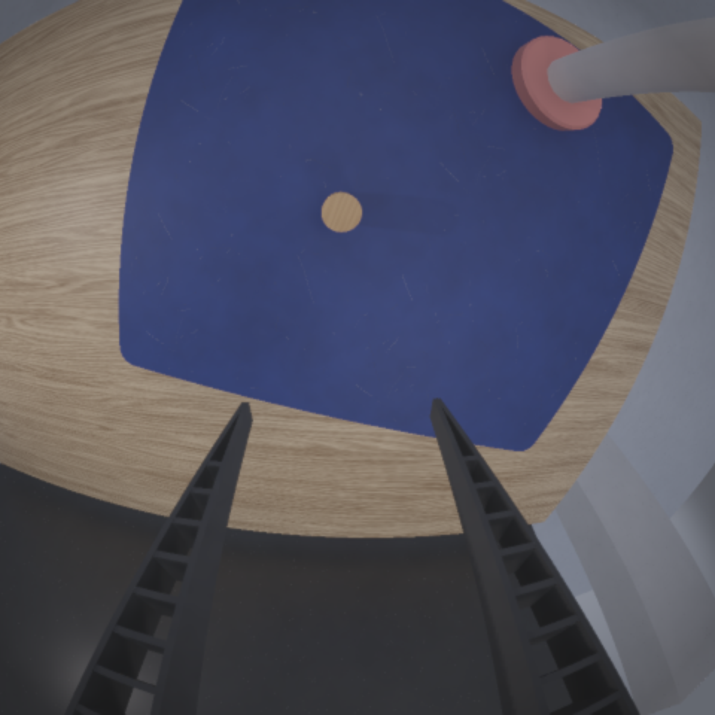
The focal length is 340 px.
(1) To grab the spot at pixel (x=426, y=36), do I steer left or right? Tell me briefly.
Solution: It's right for the spot at pixel (x=426, y=36).
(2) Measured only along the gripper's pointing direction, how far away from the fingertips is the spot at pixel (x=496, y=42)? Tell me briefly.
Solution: 7.4 inches.
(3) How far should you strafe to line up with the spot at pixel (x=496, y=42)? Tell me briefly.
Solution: From here, 5.2 inches right.
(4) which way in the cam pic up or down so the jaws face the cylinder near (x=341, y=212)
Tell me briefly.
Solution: Up.
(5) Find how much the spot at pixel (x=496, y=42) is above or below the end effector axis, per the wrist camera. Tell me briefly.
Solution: A correction of 8.5 inches up.
